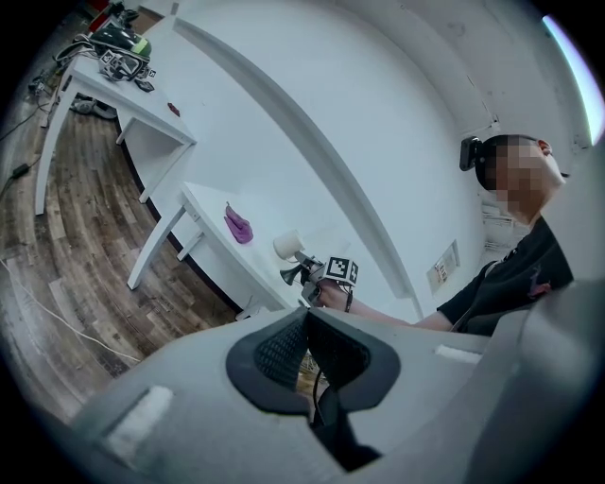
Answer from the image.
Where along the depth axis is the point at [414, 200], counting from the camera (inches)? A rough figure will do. 38 in.
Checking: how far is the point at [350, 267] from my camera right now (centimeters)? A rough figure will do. 35 cm.
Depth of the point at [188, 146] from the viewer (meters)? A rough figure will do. 0.81 m.
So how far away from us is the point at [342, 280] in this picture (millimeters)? 342 mm.
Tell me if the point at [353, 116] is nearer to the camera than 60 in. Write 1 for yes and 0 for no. 1
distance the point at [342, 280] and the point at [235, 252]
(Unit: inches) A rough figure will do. 14 in.
